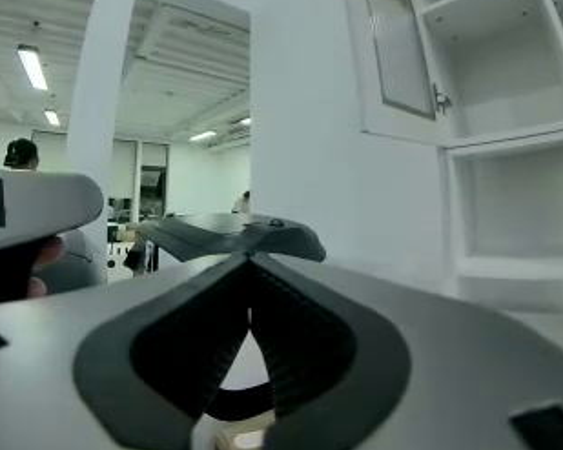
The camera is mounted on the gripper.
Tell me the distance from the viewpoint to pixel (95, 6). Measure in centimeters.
86.1 cm
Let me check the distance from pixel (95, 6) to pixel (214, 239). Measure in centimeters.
127.5 cm
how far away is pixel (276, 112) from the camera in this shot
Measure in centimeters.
132.8 cm
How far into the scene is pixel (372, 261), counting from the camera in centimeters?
100.6 cm
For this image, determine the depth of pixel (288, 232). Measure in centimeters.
82.3 cm
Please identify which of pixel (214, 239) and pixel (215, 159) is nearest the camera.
pixel (214, 239)
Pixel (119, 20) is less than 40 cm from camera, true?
no
